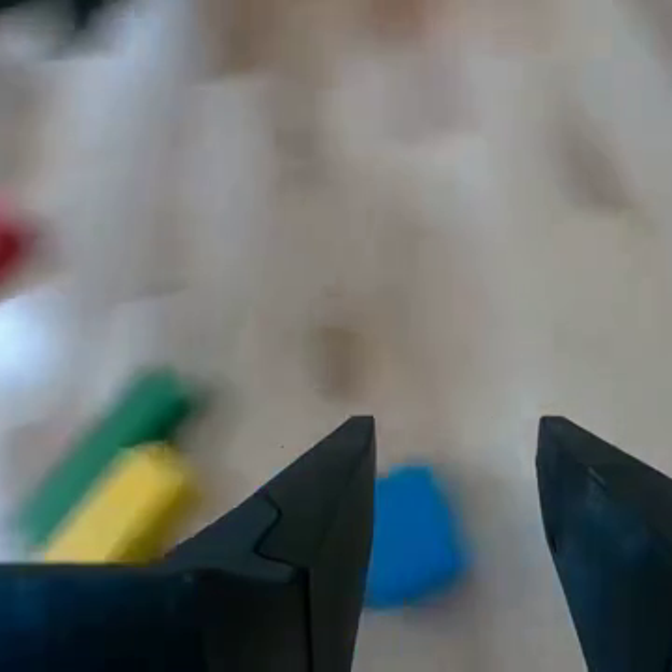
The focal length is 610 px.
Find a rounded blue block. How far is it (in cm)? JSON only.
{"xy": [417, 549], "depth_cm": 15.8}
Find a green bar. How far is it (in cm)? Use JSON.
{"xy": [155, 404], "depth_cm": 21.7}
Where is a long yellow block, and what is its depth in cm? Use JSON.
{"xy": [114, 531], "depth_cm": 19.4}
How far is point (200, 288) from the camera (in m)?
0.260
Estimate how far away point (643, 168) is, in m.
0.227
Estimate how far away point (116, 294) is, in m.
0.273
